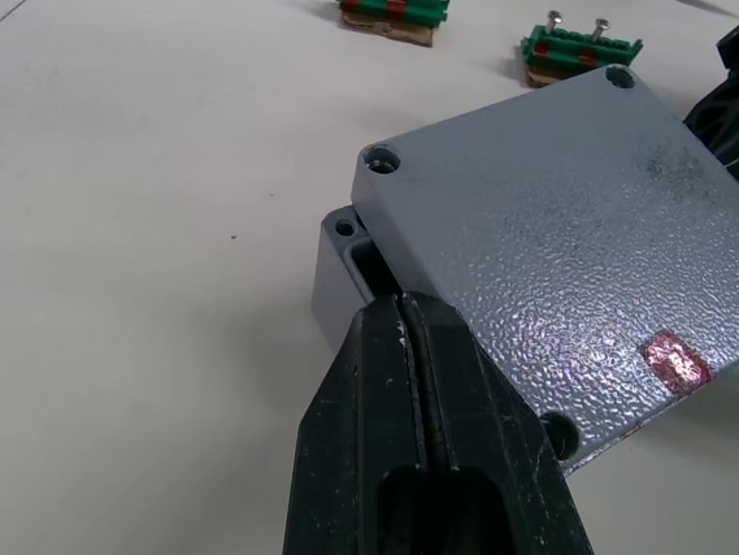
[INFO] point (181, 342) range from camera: 5 in
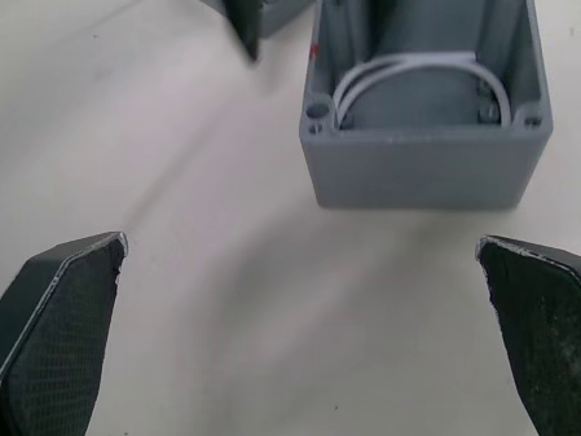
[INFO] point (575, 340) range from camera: 3 in
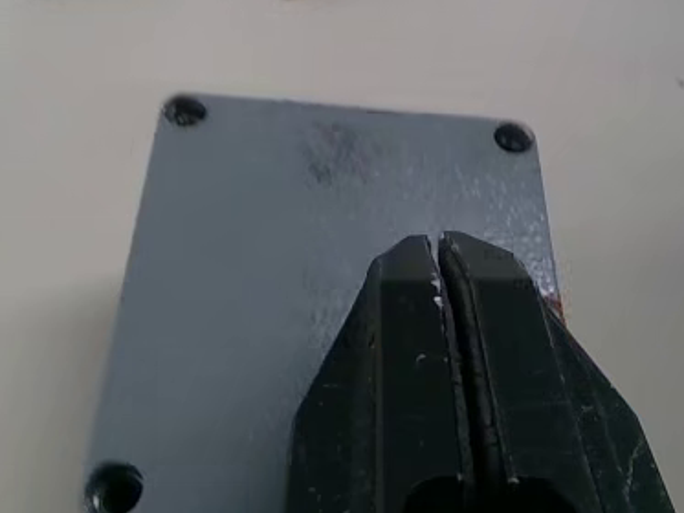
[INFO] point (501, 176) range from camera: 5 in
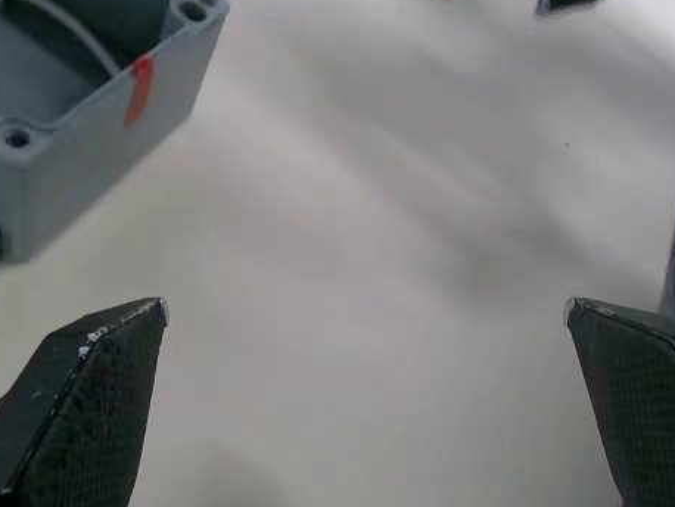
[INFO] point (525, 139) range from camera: 10 in
